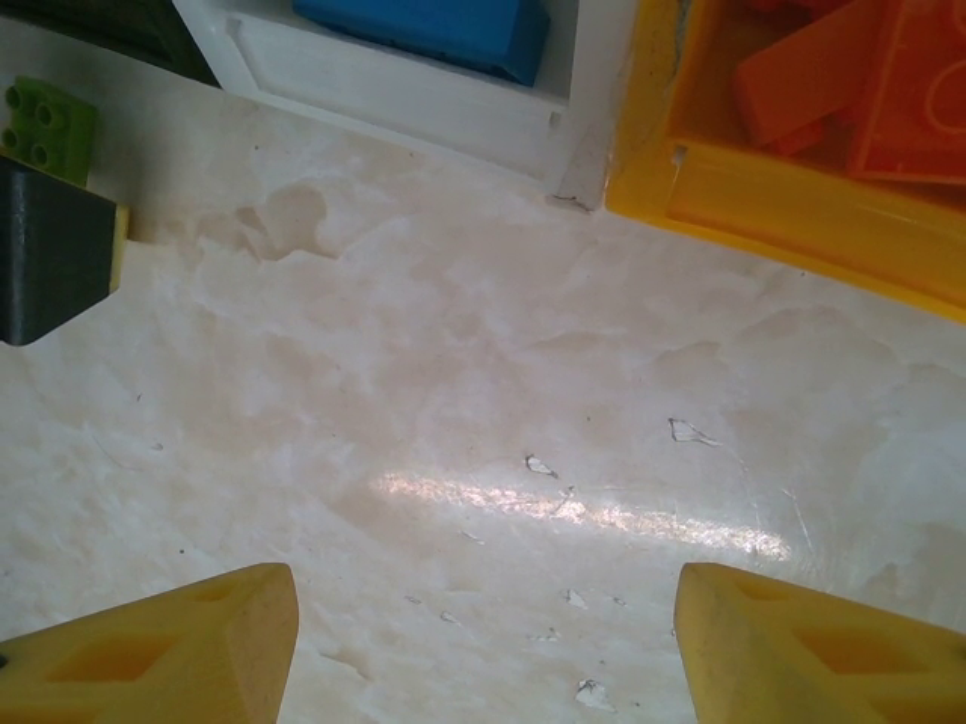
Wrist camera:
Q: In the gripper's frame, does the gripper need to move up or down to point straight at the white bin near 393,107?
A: up
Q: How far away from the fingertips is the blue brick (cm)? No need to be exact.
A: approx. 14 centimetres
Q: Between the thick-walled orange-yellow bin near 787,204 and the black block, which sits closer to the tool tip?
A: the thick-walled orange-yellow bin
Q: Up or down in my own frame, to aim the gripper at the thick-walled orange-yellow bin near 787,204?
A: up
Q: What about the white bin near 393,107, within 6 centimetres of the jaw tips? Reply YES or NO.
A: NO
